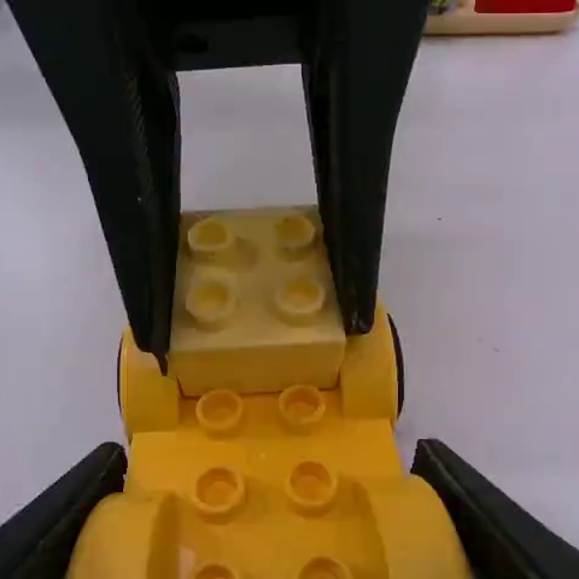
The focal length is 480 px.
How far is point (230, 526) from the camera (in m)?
0.080
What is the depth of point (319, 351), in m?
0.090
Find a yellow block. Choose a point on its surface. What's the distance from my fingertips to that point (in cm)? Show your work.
Where the fingertips would meet: at (277, 468), depth ≈ 9.5 cm
Yellow block: at (255, 320), depth ≈ 9.1 cm
Forward = object depth − fingertip depth = 9.1 − 9.5 = -0.4 cm
Right of the fingertips ≈ -0.4 cm
Down from the fingertips ≈ -3.0 cm
Distance = √(forward² + right² + down²) = √((-0.4)² + (-0.4)² + (-3.0)²) = 3.1 cm
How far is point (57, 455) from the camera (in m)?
0.111
